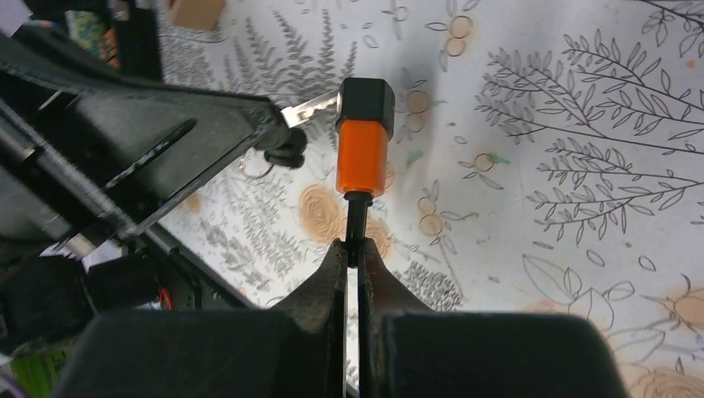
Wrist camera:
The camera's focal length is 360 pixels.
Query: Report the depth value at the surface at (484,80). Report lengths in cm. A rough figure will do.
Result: The camera is 15 centimetres from the surface at (484,80).
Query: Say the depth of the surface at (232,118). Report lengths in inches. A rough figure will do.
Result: 6 inches.
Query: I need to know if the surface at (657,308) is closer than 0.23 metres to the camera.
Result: yes
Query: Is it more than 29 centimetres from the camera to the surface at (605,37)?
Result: no
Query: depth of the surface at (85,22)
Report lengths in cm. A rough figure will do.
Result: Roughly 32 centimetres from the viewpoint.
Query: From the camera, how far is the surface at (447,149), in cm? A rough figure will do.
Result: The camera is 17 centimetres from the surface at (447,149).
